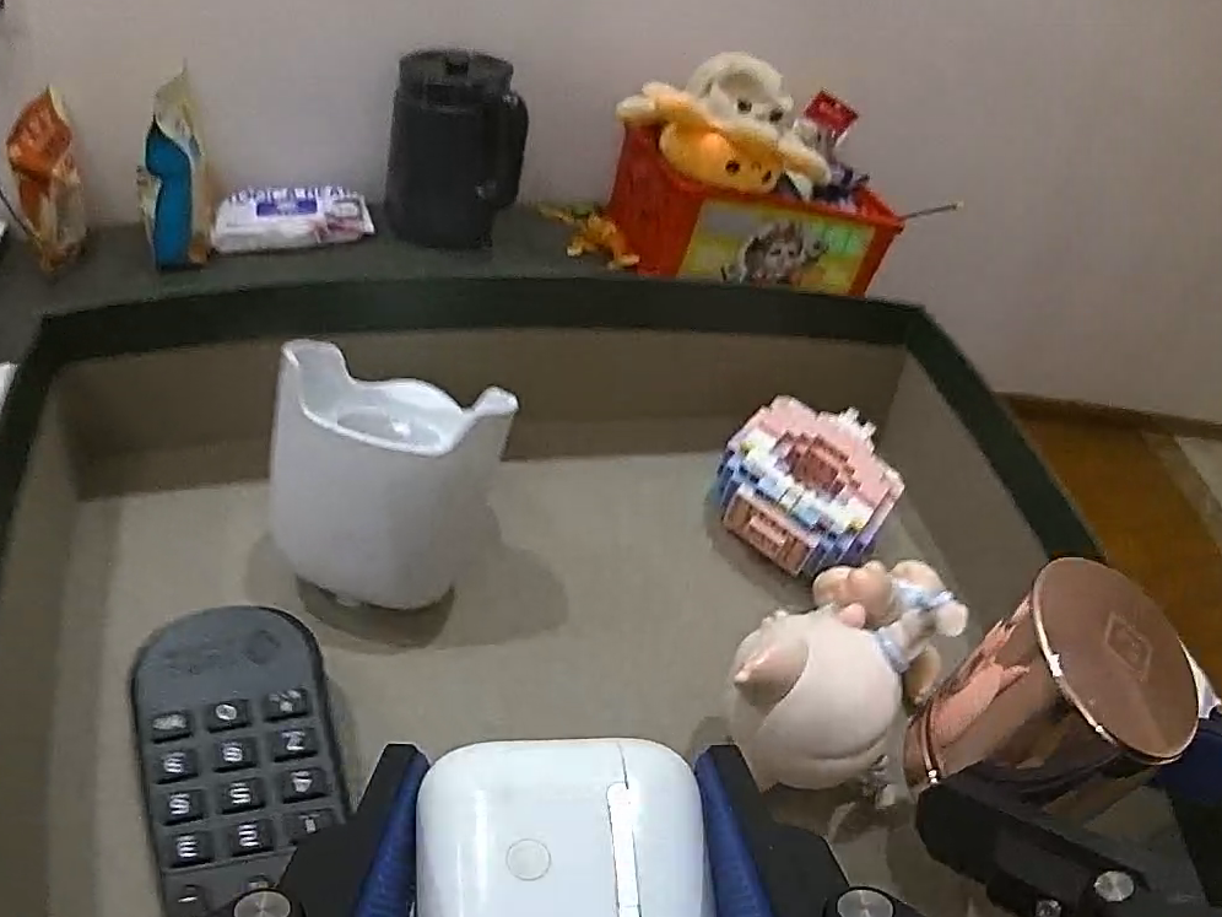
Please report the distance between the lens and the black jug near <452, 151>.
approx. 73.9 centimeters
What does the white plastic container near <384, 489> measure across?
approx. 5.2 centimeters
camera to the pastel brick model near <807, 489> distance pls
approx. 20.8 centimeters
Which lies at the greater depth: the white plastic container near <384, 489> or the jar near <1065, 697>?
the white plastic container
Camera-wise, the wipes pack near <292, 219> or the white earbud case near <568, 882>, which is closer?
the white earbud case
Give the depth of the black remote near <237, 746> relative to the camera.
approx. 14.0 centimeters
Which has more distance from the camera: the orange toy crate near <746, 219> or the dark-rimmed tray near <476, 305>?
the orange toy crate
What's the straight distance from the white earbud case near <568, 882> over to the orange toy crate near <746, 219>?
approx. 85.5 centimeters
